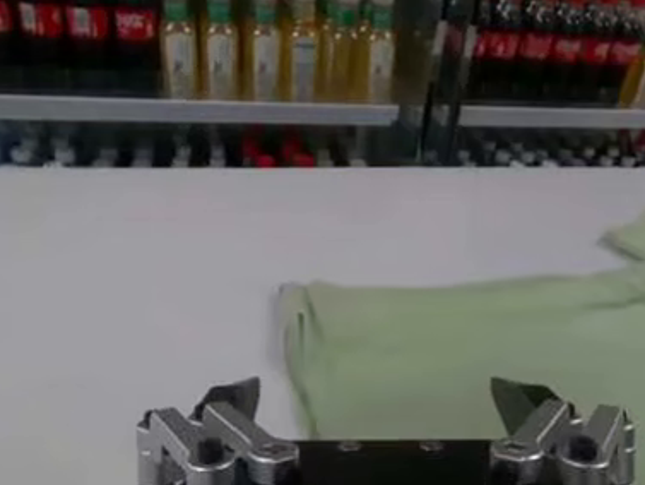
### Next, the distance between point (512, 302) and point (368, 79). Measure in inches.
28.7 inches.

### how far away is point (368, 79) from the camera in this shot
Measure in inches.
41.8 inches.

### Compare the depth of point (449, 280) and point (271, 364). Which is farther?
Point (449, 280).

